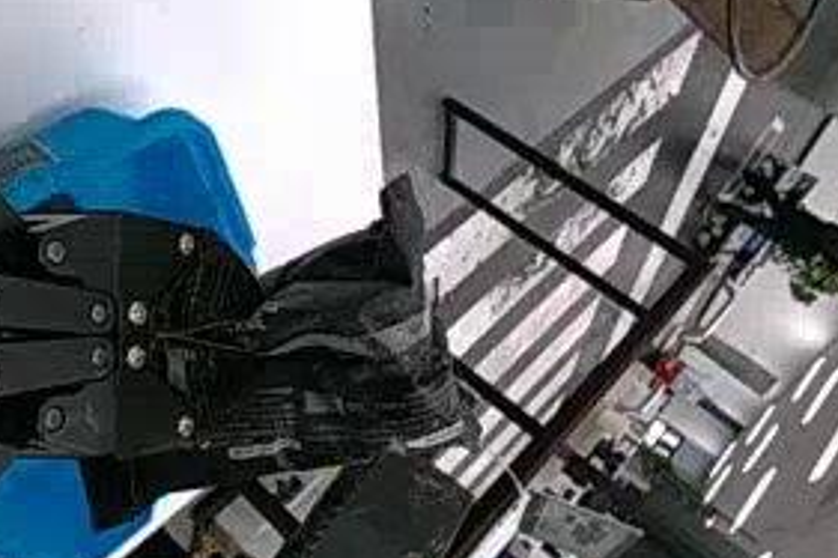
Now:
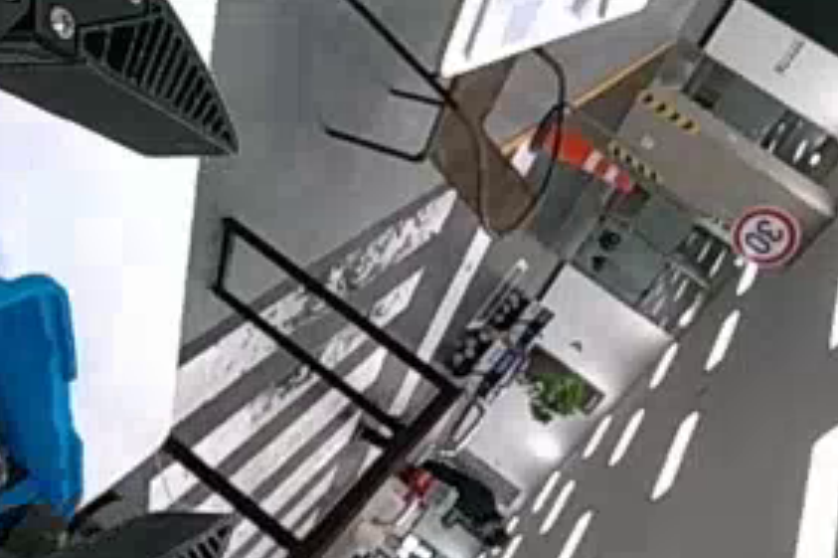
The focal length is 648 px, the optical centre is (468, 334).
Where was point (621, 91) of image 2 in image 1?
out of view
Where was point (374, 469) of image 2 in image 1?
[617, 353]
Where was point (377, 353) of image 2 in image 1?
[615, 235]
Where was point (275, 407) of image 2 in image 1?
[514, 296]
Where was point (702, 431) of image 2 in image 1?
out of view
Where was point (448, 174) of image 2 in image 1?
[688, 7]
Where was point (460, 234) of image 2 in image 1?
[703, 93]
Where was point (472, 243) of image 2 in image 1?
[717, 103]
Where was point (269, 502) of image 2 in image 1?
[513, 390]
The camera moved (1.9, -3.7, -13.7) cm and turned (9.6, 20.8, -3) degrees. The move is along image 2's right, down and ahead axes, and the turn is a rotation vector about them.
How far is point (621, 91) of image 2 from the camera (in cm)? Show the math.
Same point in image 1: out of view, so can't triangulate
Depth by eye ≈ 696.1 cm
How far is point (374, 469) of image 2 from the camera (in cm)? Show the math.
Same point in image 1: (617, 353)
Lens distortion: small
With the camera's turn undone = (617, 353) rotated by (-9.6, -20.8, 3) degrees = (375, 465)
Disparity in y = 465 − 469 = -4 px, too small to triangulate
Depth by eye ≈ 162.3 cm
